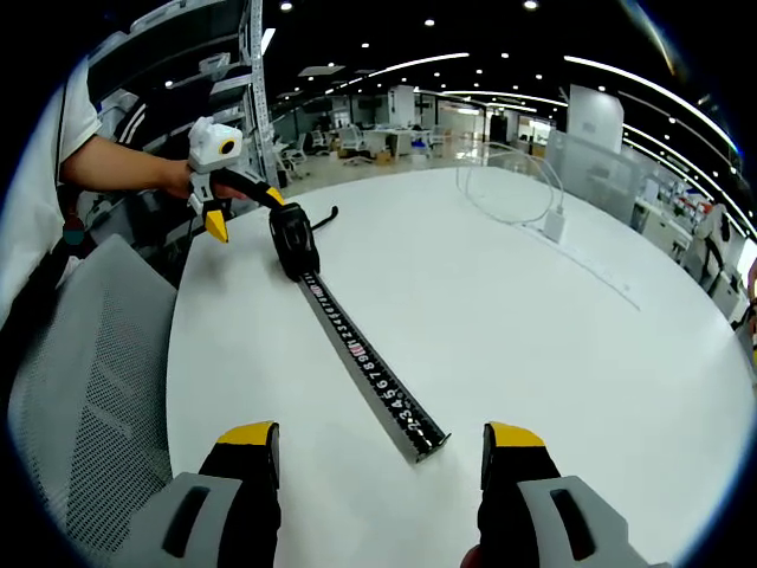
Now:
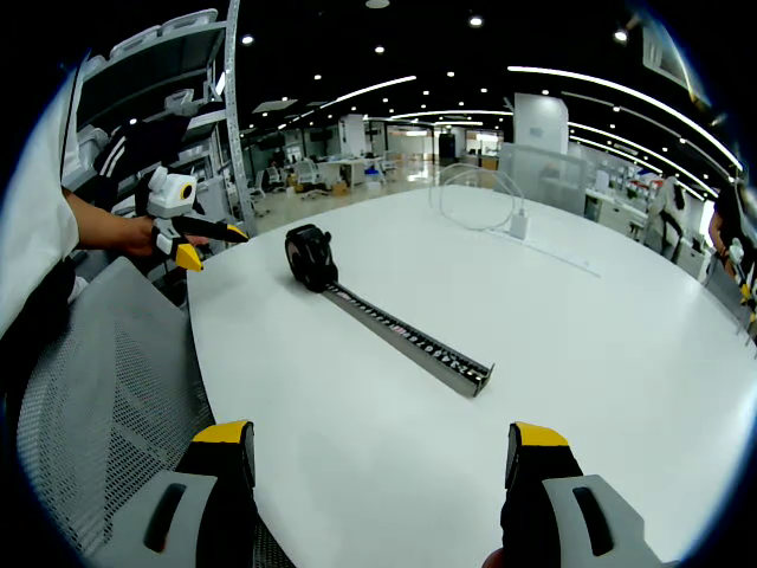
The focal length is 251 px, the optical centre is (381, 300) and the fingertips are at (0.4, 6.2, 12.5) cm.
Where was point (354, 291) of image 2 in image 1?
[329, 286]
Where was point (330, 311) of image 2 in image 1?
[298, 307]
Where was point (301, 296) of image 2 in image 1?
[277, 283]
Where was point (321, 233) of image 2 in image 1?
[303, 215]
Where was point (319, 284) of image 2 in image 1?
[295, 273]
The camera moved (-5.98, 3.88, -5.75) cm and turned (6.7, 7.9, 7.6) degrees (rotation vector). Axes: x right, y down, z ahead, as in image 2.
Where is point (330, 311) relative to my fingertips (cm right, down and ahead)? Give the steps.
Same point in image 1: (298, 307)
Lens distortion: small
Corrected for the turn = (298, 307) rotated by (-6.7, -7.9, -7.6) degrees = (260, 352)
Parallax in x = 260 - 330 = -70 px
Pixels from centre = 260 - 381 = -121 px
Depth = (focal length · move right - pixels from centre · move ahead) / parallax = (251 · (-5.98) - (-121) · (-5.75)) / (-70) = (-1500.98 - 695.75) / (-70) = -2196.73 / (-70) = 31.4 cm
Right of the camera = (x - centre x) · depth / focal length = (330 - 381) · 31.4 / 251 = -6.4 cm
Down from the camera = (y - centre y) · depth / focal length = (311 - 300) · 31.4 / 251 = 1.4 cm
From the fingertips = (right, down, depth) - fingertips = (-6.4, 1.4, 31.4) - (0.4, 6.2, 12.5) = (-6.8, -4.8, 18.9) cm
If I closed now, would that point be between the fingertips? no
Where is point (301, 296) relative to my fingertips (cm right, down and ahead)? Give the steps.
Same point in image 1: (277, 283)
Lens distortion: small
Corrected for the turn = (277, 283) rotated by (-6.7, -7.9, -7.6) degrees = (234, 330)
Parallax in x = 234 - 301 = -67 px
Pixels from centre = 234 - 381 = -147 px
Depth = (focal length · move right - pixels from centre · move ahead) / parallax = (251 · (-5.98) - (-147) · (-5.75)) / (-67) = (-1500.98 - 845.25) / (-67) = -2346.23 / (-67) = 35.0 cm
Right of the camera ≈ -11.7 cm
Down from the camera ≈ -0.6 cm
From the fingertips = (right, down, depth) - fingertips = (-11.7, -0.6, 35.0) - (0.4, 6.2, 12.5) = (-12.1, -6.8, 22.5) cm
If I closed now, would that point be between the fingertips? no
